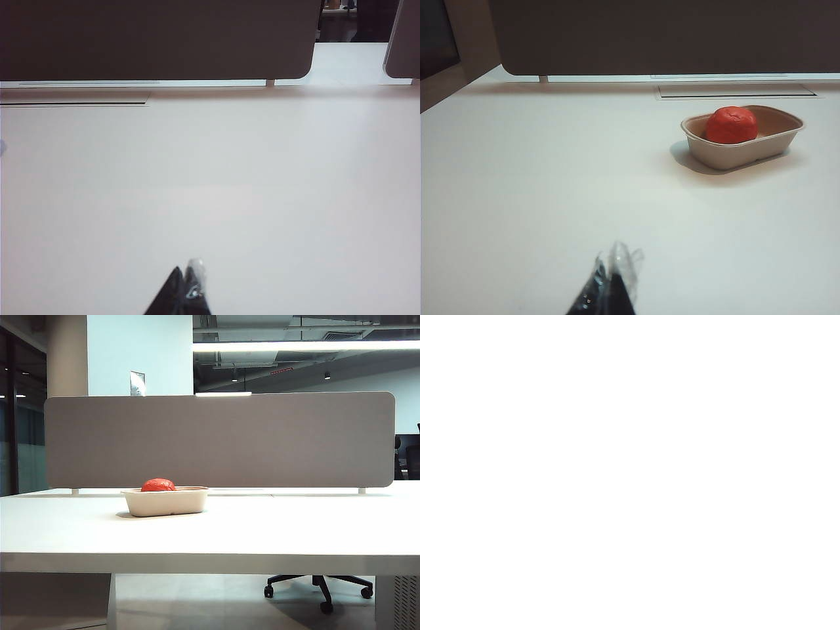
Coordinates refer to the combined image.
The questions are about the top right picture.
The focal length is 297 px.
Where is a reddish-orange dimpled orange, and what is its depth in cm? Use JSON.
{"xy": [732, 125], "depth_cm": 42.5}
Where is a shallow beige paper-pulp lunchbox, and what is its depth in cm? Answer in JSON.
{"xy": [748, 151], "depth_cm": 41.6}
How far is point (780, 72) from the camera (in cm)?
81.3
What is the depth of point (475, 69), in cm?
197.0
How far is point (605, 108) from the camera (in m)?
0.660
